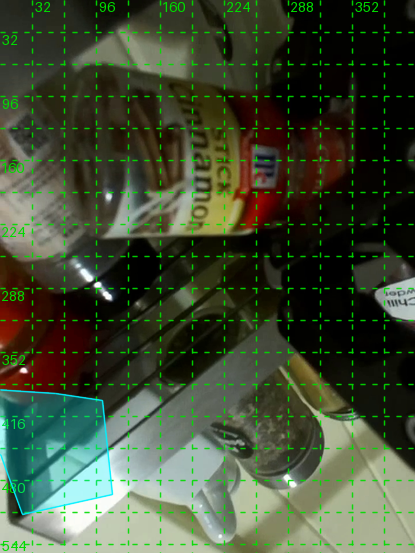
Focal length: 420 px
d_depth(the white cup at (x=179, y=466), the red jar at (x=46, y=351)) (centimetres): 4.6
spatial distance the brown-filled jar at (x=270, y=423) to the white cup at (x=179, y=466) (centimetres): 5.6
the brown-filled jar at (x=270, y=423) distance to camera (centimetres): 18.2
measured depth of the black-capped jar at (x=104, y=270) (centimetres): 15.7
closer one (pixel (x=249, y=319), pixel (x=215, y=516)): pixel (x=249, y=319)
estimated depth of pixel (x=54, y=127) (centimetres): 13.1
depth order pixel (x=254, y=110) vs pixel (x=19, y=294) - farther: pixel (x=19, y=294)
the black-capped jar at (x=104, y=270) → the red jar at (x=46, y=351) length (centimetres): 3.8
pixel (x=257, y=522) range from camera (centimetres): 38.8
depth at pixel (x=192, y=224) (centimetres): 12.1
